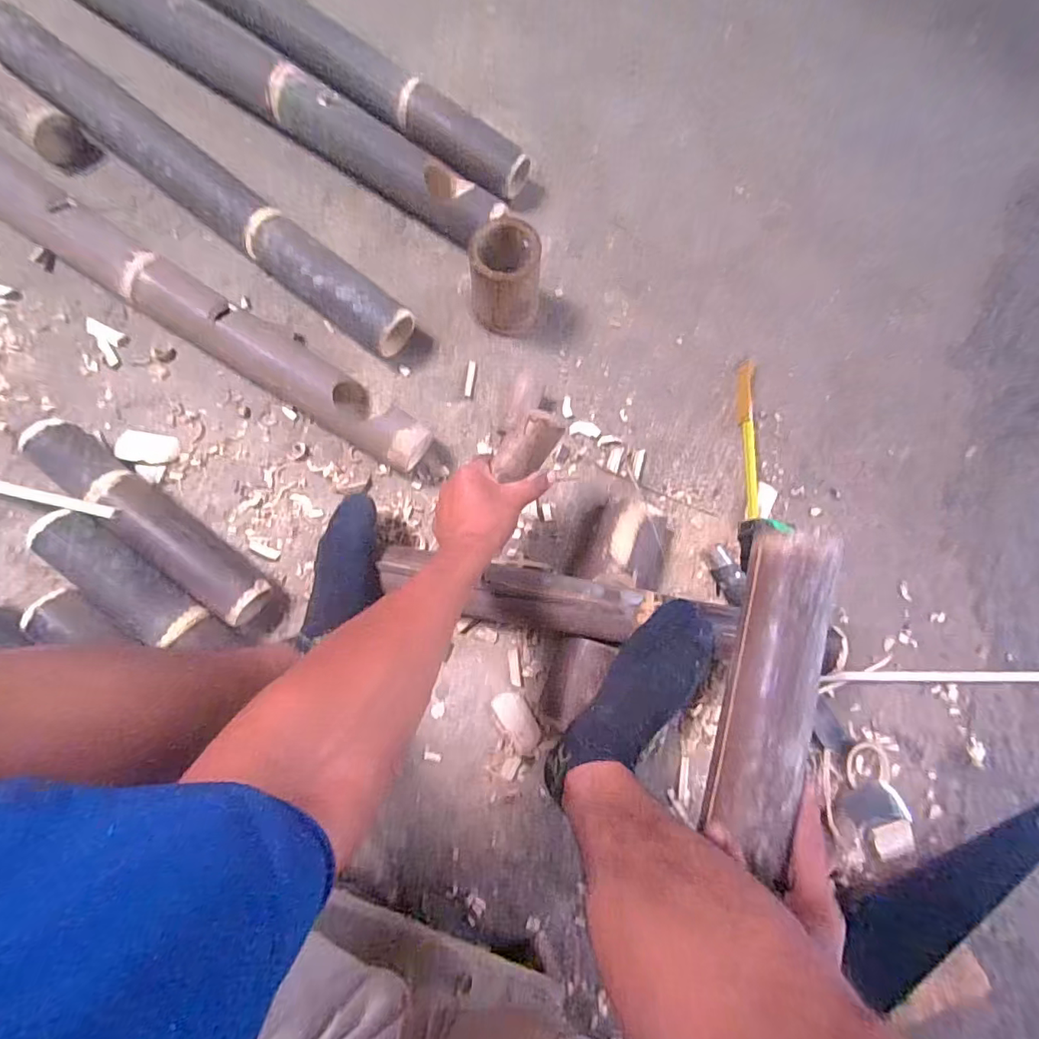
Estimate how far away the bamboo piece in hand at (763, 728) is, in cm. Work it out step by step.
Opposite edges: (810, 532), (756, 876)
Physical size ≈ 29.5 cm
Size in the image = √((810 - 756)² + (876 - 532)²) = 348 px
Focal length ≈ 510 px
Distance = focal length × physical size / size in the image = 510 × 29.5 / 348 = 43.2 cm
